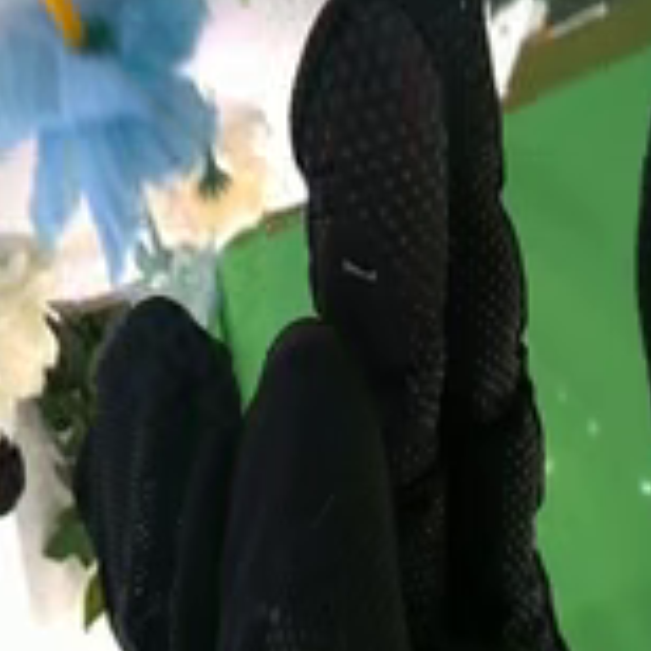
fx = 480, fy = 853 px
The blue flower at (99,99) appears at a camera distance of 3.7 in.
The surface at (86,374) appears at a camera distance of 107.3 in.
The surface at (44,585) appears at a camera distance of 104.7 in.
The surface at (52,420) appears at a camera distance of 108.8 in.
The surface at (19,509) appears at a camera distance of 101.8 in.
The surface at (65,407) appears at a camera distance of 108.3 in.
